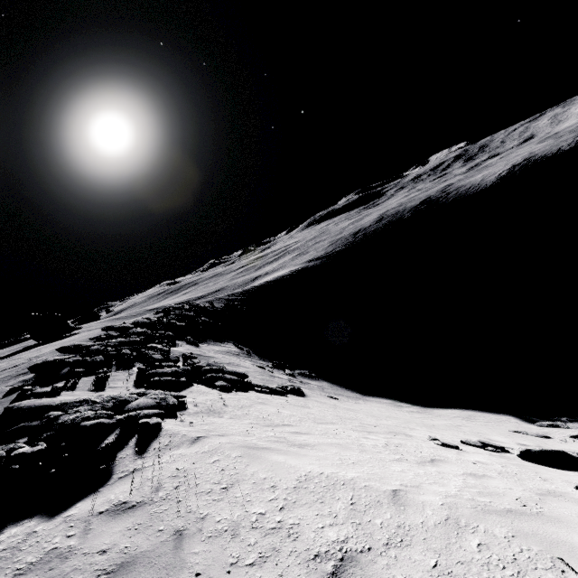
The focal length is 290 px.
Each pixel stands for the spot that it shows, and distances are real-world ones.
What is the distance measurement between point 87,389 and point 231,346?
1504 cm

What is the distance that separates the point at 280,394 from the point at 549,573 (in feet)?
44.8

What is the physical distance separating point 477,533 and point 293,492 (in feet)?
7.91

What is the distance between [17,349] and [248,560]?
230 feet

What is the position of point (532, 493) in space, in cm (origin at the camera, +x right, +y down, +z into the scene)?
(430, 361, 510)

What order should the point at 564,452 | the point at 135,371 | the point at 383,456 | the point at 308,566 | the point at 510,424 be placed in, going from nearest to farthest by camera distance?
the point at 308,566, the point at 383,456, the point at 564,452, the point at 135,371, the point at 510,424

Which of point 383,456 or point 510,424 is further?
point 510,424

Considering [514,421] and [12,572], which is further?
[514,421]

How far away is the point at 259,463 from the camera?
5258mm

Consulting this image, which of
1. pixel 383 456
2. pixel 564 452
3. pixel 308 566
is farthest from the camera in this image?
pixel 564 452

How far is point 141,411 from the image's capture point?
7.73 metres

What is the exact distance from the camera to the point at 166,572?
331 cm

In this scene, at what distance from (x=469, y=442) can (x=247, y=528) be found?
33.2 ft

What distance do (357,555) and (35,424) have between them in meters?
7.35

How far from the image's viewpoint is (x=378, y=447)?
7.61 meters

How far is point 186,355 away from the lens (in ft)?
61.3

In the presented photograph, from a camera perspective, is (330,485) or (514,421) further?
(514,421)

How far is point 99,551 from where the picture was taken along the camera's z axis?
12.0 feet

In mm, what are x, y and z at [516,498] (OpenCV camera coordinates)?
(3552, 3270, 4520)

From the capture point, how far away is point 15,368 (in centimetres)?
2167

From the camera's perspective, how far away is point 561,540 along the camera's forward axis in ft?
10.8

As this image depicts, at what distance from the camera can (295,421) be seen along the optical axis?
991cm

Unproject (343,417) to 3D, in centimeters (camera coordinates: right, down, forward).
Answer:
(239, 563, 1265)
